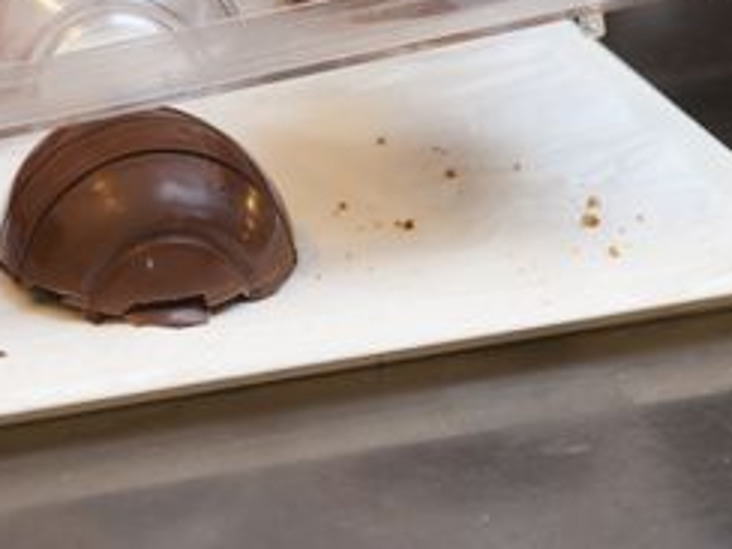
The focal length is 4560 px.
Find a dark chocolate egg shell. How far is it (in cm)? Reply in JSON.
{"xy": [145, 220], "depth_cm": 105.2}
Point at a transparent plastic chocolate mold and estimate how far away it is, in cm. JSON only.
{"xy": [103, 73], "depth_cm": 104.1}
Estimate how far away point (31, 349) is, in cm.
104.7
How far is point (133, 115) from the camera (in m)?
1.076
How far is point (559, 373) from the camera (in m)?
1.035
